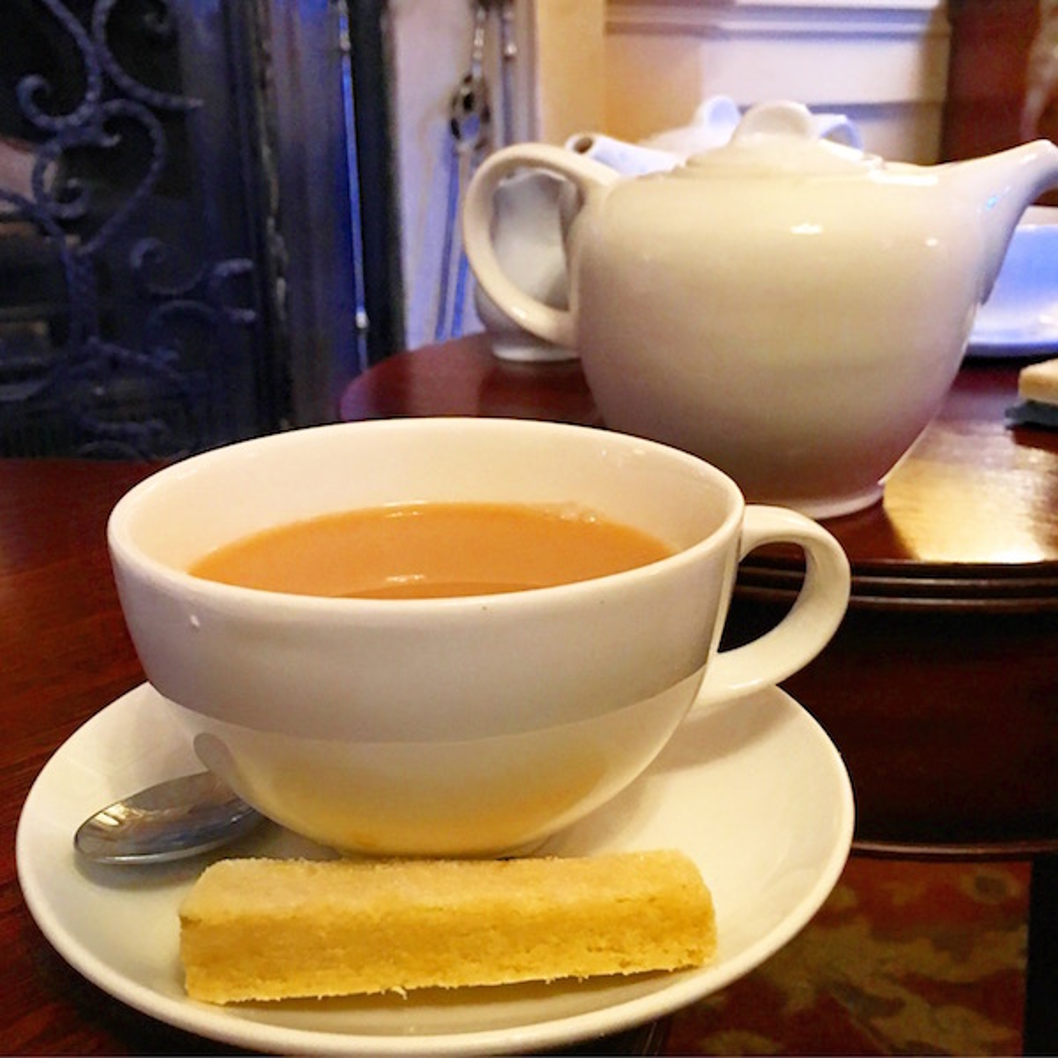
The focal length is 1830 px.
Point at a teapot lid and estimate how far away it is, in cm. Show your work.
Location: (780, 149)
Endpoints: (690, 157), (880, 159)
Apparent size = √((880 - 690)² + (159 - 157)²) = 190 px
Actual size ≈ 5.3 cm
Depth = focal length · actual size / apparent size = 1830 · 5.3 / 190 = 51.0 cm
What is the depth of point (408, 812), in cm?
31.7
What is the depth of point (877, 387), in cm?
48.2
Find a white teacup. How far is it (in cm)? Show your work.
Location: (454, 667)
Endpoints: (136, 646), (840, 614)
Apparent size = √((840 - 136)² + (646 - 614)²) = 705 px
Actual size ≈ 12.2 cm
Depth = focal length · actual size / apparent size = 1830 · 12.2 / 705 = 31.7 cm
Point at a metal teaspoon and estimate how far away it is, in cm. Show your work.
Location: (166, 822)
Endpoints: (74, 841), (247, 804)
Apparent size = √((247 - 74)² + (841 - 804)²) = 177 px
Actual size ≈ 3.3 cm
Depth = focal length · actual size / apparent size = 1830 · 3.3 / 177 = 34.1 cm
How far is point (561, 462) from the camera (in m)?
0.397
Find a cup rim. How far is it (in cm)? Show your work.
Location: (397, 607)
Endpoints: (111, 543), (741, 506)
Apparent size = √((741 - 111)² + (543 - 506)²) = 631 px
Actual size ≈ 10.9 cm
Depth = focal length · actual size / apparent size = 1830 · 10.9 / 631 = 31.6 cm
